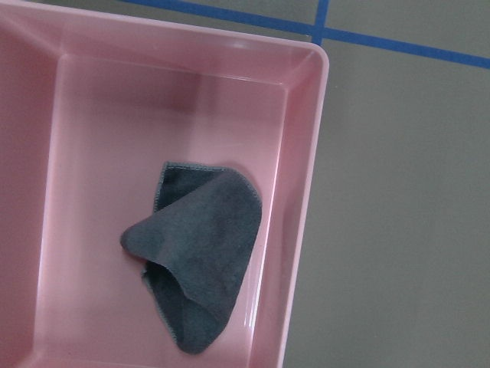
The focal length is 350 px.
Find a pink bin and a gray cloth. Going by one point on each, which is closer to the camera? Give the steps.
Pink bin: pixel (109, 96), depth: about 34.1 cm
Gray cloth: pixel (196, 241), depth: about 30.7 cm
Depths: 30.7 < 34.1
Answer: gray cloth
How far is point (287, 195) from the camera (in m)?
0.31
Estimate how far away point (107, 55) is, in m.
0.33
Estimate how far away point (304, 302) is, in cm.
37.5
